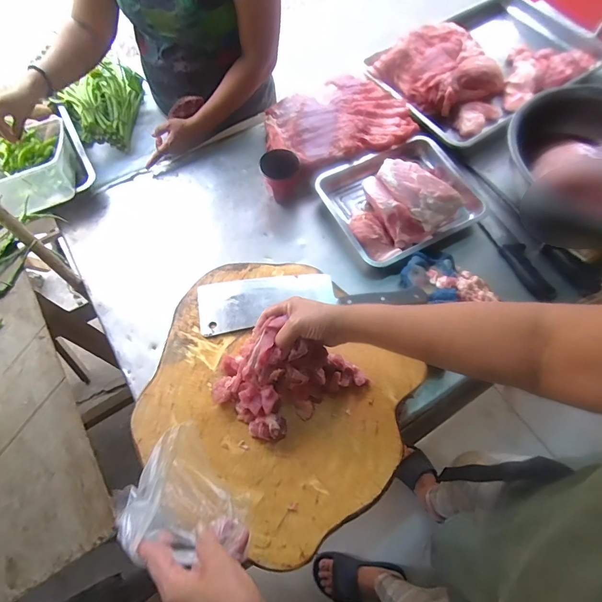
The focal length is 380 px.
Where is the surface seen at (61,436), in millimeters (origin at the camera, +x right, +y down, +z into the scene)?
(-305, 173, 483)

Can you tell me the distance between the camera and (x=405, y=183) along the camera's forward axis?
73.5 cm

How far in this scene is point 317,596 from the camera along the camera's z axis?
40.69 inches

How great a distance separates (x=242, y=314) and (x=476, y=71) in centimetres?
86.1

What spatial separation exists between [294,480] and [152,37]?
0.860m

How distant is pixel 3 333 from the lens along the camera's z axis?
1.780ft

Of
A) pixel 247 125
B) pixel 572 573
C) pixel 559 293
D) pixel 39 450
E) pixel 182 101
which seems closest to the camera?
pixel 572 573

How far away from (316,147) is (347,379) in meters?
0.521

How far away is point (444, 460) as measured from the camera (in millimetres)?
1206

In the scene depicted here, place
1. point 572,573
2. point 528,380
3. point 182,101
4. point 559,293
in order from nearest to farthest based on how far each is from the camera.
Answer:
point 572,573 < point 528,380 < point 559,293 < point 182,101

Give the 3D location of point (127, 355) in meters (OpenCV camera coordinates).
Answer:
(-0.310, 0.097, 0.676)

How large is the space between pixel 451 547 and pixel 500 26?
128.5cm

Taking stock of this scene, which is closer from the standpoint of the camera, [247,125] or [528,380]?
[528,380]

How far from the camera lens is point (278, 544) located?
0.467 meters

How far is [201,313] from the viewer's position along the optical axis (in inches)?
24.09

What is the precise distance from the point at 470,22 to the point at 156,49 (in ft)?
2.812

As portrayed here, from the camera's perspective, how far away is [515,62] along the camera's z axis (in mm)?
1020

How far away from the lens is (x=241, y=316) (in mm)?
607

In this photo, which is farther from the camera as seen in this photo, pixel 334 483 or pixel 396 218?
pixel 396 218

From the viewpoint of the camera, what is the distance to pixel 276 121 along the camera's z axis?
85.5 cm

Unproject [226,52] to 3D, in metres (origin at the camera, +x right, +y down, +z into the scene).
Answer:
(-0.157, -0.522, 0.796)

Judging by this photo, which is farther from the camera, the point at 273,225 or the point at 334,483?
the point at 273,225

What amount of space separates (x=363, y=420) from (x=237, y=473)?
0.612 ft
